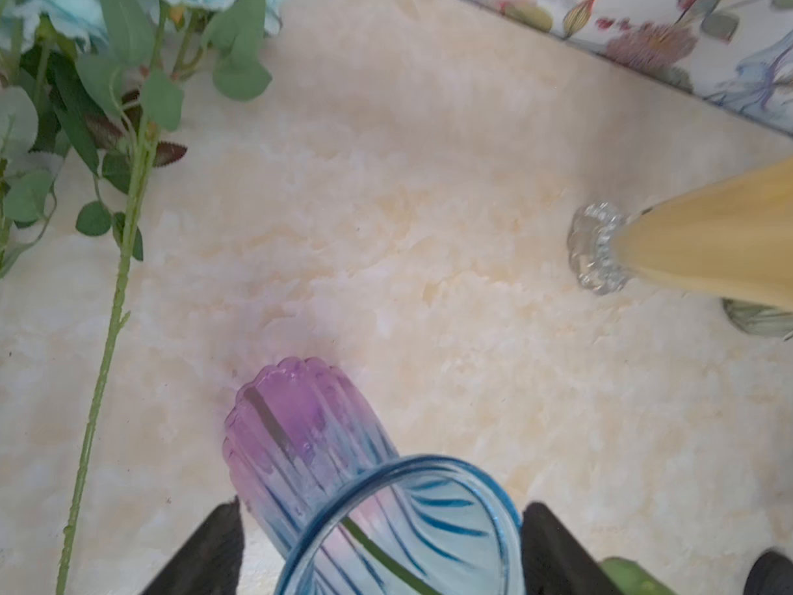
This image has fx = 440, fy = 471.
Which way do you tap the stem seen at [2, 224], left or right in this view, to open the gap between it and the yellow vase seen at [786, 237]?
left
From the camera's view, does putting your hand on the left side of the stem seen at [2, 224] and pushing move the stem seen at [2, 224] toward the yellow vase seen at [786, 237]?
yes
